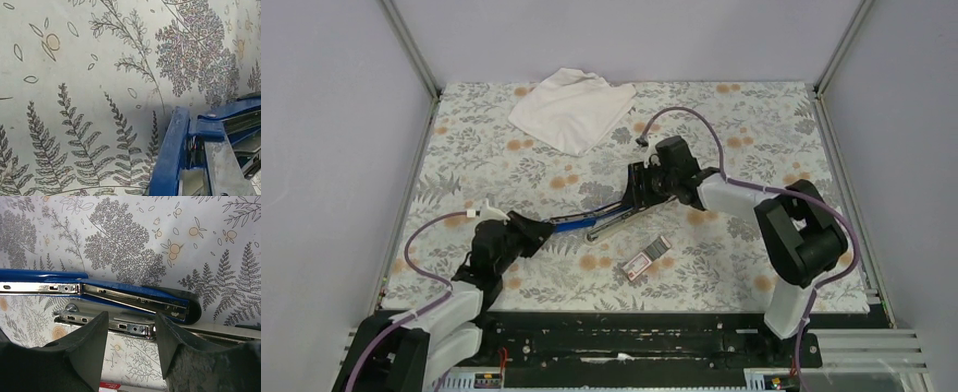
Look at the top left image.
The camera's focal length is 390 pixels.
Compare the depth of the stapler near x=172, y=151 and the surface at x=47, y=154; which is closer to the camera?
the stapler near x=172, y=151
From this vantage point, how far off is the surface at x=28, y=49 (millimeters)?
175 mm
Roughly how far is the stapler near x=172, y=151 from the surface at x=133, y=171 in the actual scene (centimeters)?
8.0 cm
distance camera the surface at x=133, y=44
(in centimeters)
22.7 cm
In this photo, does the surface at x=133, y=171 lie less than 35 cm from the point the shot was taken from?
yes
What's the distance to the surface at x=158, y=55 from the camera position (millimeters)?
245 mm
